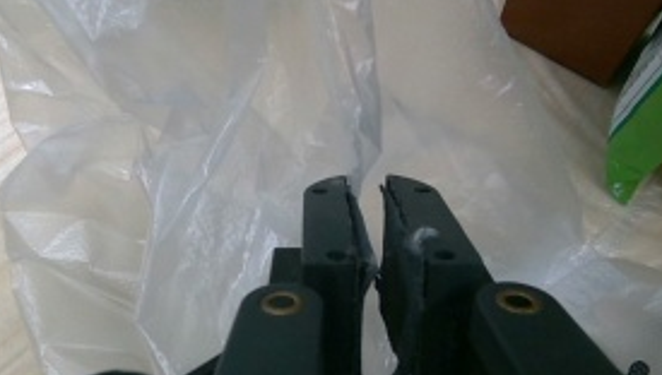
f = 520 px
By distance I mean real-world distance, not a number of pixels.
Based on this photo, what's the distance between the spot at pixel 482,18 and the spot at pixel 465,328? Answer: 188 millimeters
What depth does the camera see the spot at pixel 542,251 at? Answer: 176 millimeters
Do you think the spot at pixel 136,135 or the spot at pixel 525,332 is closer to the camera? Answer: The spot at pixel 525,332
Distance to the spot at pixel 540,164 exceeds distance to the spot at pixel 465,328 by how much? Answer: 117 millimeters
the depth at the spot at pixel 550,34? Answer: 215 millimeters
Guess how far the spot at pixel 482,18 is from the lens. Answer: 232 millimeters
